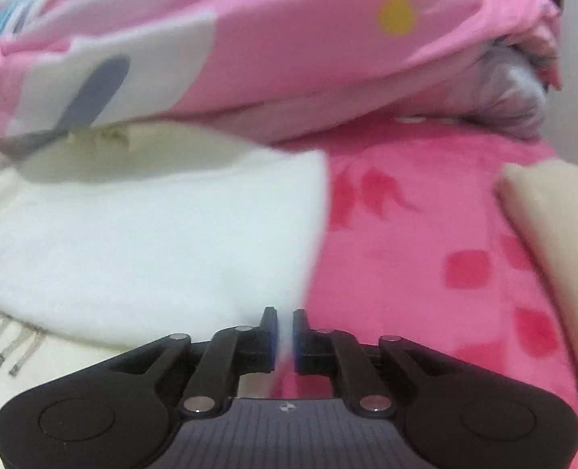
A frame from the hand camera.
(1) is the surface at <417, 294> further away than 10 cm from cam
Solution: Yes
(2) I need to know which of the surface at <331, 225> and the surface at <383, 167> is farther from the camera.
Solution: The surface at <383, 167>
(3) the surface at <361, 88> vs the surface at <536, 191>, which is further away
Solution: The surface at <361, 88>
(4) how far away is the surface at <536, 191> from the surface at <331, 225>
Solution: 19.1 cm
(5) Checking: how far is the surface at <523, 157> from my camera right now?
Solution: 32.5 cm
